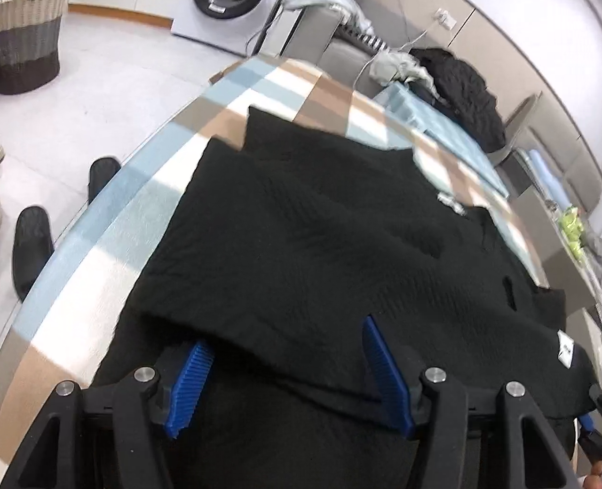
The checked tablecloth located at (77,285) lies at roughly 11.8 centimetres from the camera.
Between the spot at (68,200) and the black knit garment located at (323,248), the nearer to the camera turns out to be the black knit garment located at (323,248).
Between the spot at (505,82) and the spot at (514,150), the one that lies farther from the camera is the spot at (514,150).
Of the spot at (225,109) and the spot at (187,304), the one sitting further away is the spot at (225,109).
From the camera's viewpoint, the closer of the spot at (125,193) and the spot at (336,128) is the spot at (125,193).
A string stretched from the checked tablecloth located at (77,285) to the spot at (125,193) would measure 7.0 centimetres.
